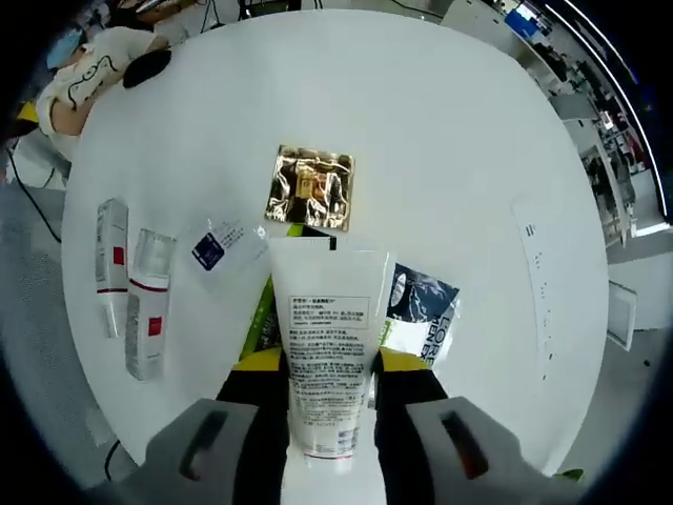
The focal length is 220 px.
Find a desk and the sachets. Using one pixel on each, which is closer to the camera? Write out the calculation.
Desk: at (452, 137), depth ~ 19.6 cm
Sachets: at (311, 189), depth ~ 16.8 cm
Compare the depths: 16.8 < 19.6
Closer to the camera: sachets
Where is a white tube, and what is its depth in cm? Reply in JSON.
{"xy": [328, 358], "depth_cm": 9.7}
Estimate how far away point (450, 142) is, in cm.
19.5
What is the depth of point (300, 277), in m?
0.091
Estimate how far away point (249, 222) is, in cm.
16.0
